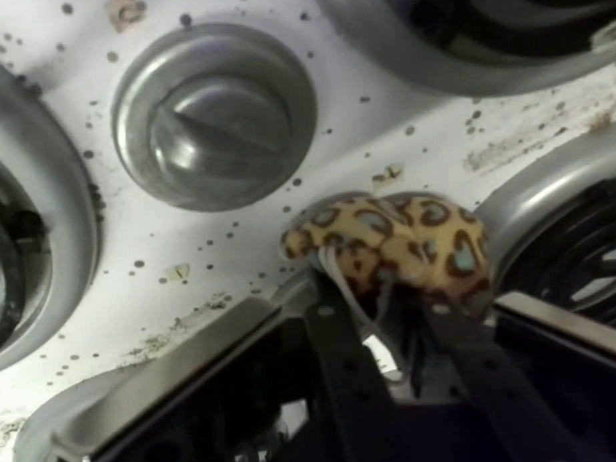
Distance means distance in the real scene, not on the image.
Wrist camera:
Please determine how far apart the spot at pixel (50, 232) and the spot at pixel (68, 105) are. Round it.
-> 4 centimeters.
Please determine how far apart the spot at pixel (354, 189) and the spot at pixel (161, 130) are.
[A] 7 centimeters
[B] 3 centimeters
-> A
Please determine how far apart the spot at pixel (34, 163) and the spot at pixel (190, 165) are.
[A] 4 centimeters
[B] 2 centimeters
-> A
